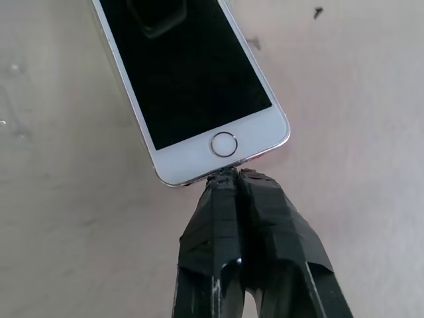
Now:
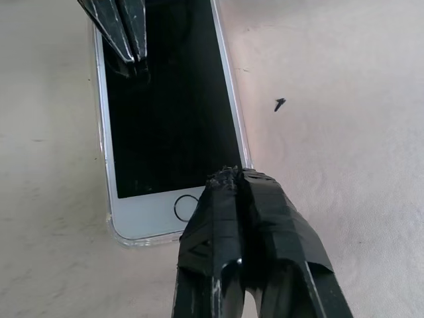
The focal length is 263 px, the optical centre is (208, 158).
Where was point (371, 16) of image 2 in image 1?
out of view
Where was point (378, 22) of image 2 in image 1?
out of view
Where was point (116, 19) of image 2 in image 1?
out of view
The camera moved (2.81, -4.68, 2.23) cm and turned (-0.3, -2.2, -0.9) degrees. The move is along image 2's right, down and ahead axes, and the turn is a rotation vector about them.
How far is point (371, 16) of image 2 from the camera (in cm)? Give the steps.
Match in image 1: out of view, so can't triangulate
Estimated depth ≈ 12.0 cm
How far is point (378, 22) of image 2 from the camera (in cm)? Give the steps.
Match in image 1: out of view, so can't triangulate
Estimated depth ≈ 11.9 cm
